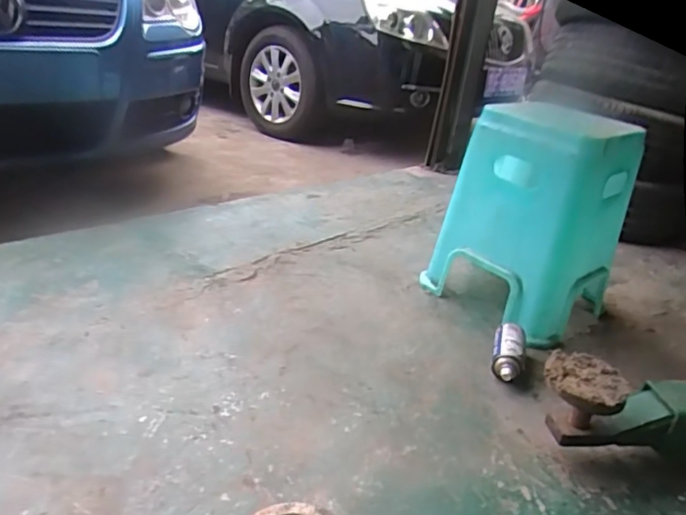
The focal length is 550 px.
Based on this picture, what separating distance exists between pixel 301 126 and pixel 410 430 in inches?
79.81

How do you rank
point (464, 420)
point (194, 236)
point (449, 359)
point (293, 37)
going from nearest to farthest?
point (464, 420), point (449, 359), point (194, 236), point (293, 37)

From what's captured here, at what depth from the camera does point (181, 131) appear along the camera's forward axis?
6.313 ft

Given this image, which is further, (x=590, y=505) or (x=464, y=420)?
(x=464, y=420)

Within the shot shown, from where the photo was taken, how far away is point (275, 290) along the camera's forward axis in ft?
4.242

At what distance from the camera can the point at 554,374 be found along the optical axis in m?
0.849

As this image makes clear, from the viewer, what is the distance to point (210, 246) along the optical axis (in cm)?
140.0

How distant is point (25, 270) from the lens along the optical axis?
1.222 m

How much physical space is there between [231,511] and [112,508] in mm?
154

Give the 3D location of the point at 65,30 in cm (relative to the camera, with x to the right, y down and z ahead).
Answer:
(-73.3, -60.0, 145.5)

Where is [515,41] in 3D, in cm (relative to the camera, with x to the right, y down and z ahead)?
(83.6, -104.9, 267.9)

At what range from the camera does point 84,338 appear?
101.7 cm

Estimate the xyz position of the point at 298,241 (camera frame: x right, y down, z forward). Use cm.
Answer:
(-11.8, -4.2, 147.9)

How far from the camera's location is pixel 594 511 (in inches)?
32.01

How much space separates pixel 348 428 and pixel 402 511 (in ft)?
0.555

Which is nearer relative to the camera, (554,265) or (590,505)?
(590,505)

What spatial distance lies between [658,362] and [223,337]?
0.934 metres

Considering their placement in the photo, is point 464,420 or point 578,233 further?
point 578,233

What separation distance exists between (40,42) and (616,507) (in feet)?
5.317

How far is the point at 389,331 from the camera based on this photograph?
3.898ft

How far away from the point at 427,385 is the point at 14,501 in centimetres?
65.7

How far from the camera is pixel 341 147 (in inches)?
107.48

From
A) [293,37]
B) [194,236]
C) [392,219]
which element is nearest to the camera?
[194,236]
